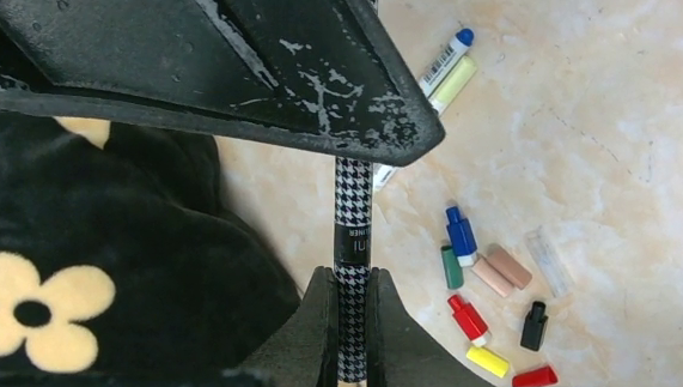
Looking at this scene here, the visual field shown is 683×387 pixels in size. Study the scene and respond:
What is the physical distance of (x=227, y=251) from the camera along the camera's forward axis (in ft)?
1.424

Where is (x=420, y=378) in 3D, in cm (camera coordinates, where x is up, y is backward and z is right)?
(-2.7, -7.4, 1.2)

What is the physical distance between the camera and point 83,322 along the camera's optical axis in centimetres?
37.9

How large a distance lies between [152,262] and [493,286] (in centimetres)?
25.6

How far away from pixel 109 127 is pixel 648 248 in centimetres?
38.3

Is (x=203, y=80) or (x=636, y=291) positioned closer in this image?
(x=203, y=80)

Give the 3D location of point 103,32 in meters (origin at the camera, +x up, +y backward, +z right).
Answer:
(0.028, -0.093, -0.042)

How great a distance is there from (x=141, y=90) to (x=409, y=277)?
1.064 feet

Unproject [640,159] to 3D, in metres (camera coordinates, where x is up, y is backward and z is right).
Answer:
(0.019, -0.282, 0.167)

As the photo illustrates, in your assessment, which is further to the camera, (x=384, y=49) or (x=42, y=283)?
(x=42, y=283)

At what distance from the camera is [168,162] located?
434 millimetres

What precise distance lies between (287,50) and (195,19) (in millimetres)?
17

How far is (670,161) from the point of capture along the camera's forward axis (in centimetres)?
27.4

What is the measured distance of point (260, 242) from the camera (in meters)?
0.488

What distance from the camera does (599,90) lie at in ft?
0.938

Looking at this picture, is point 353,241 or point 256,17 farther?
point 353,241

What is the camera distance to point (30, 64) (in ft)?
0.305

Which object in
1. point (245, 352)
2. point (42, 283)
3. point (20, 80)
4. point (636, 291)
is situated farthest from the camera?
point (245, 352)

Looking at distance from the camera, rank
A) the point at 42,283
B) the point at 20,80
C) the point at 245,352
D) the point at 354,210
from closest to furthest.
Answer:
1. the point at 20,80
2. the point at 354,210
3. the point at 42,283
4. the point at 245,352

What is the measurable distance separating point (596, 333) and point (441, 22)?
222 millimetres

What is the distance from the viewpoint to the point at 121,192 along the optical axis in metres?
0.397

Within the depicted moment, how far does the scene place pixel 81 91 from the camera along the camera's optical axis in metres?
0.095
